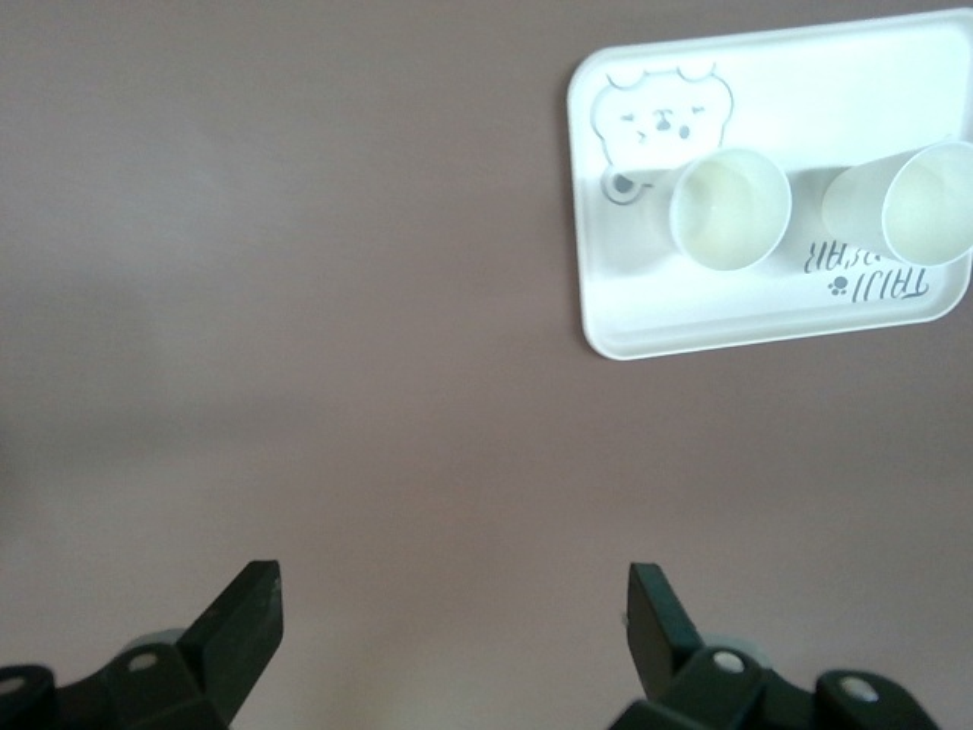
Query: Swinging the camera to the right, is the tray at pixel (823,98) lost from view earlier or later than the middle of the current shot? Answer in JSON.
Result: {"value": "later"}
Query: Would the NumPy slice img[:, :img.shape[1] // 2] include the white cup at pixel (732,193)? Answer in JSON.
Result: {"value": "no"}
